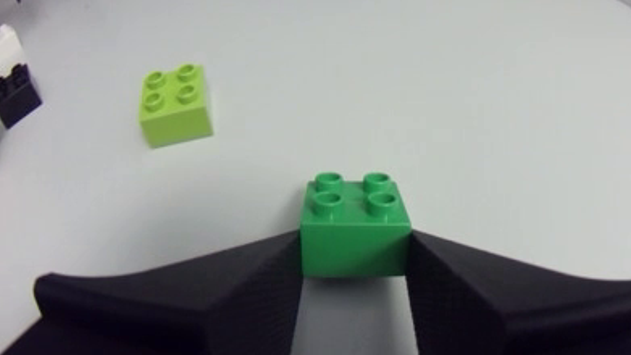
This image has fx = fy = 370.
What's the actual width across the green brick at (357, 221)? 0.032 meters
